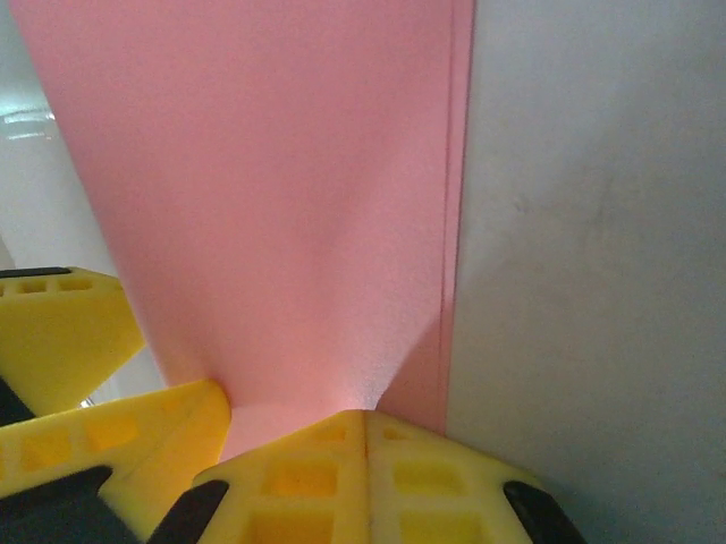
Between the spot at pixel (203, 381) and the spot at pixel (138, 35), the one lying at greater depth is the spot at pixel (203, 381).
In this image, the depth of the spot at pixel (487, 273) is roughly 59 millimeters.
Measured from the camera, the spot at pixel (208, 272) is 104 millimeters away.
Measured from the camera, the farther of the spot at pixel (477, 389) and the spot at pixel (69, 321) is the spot at pixel (69, 321).
